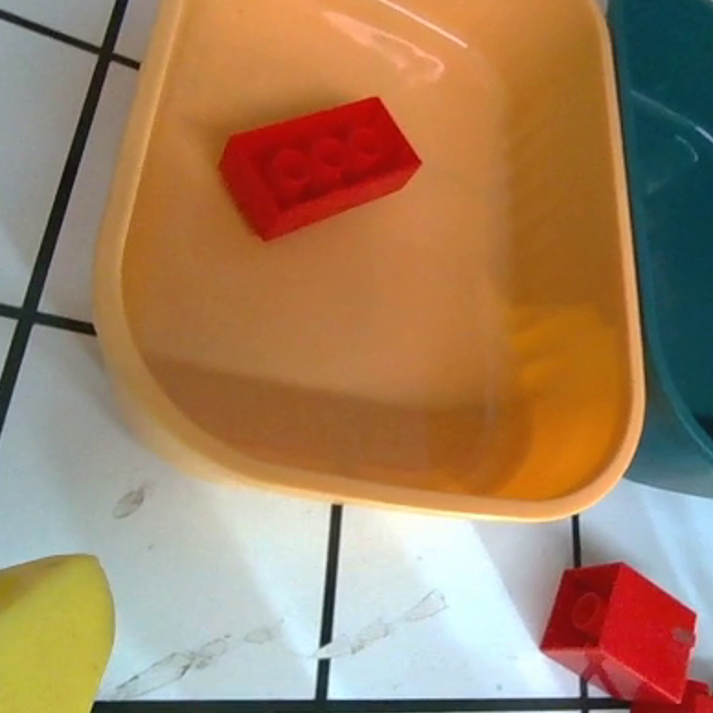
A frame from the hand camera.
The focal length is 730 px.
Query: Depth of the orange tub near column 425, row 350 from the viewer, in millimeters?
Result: Approximately 270 mm.
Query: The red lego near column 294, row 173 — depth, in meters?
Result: Approximately 0.243 m.
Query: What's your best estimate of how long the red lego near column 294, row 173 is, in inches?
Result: Approximately 2.6 in.
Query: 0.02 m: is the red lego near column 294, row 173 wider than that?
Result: Yep.
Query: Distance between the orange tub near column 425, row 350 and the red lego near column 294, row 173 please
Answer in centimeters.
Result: Approximately 7.8 cm.
